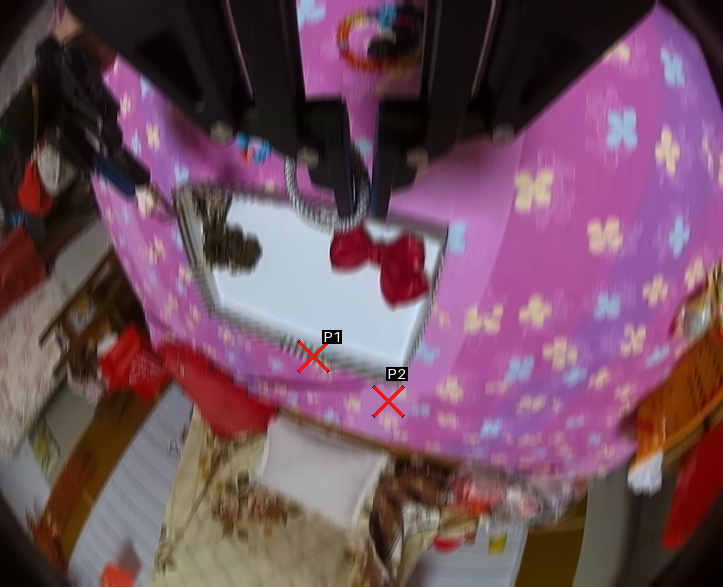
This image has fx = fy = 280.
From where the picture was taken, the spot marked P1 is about 378 millimeters away.
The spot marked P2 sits 448 millimeters from the camera.
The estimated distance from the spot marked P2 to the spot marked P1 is 166 millimeters.
